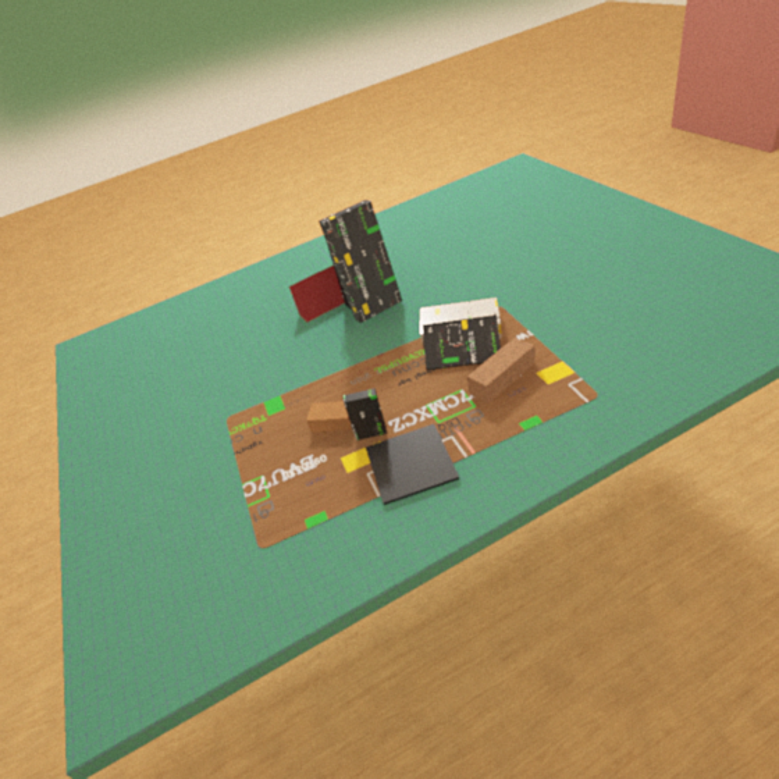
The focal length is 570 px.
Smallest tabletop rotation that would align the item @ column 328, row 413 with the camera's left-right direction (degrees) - 7 deg
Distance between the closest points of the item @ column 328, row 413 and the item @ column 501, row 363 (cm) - 17.0 cm
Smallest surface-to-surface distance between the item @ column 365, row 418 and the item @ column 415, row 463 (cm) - 1.5 cm
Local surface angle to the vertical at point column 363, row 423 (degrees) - 0 deg
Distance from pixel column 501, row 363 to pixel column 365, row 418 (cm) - 21.1 cm
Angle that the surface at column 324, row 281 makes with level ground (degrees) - 61 deg
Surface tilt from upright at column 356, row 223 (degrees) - 11 deg
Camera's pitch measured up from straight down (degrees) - 49 deg
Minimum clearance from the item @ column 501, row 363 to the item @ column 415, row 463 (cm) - 7.8 cm
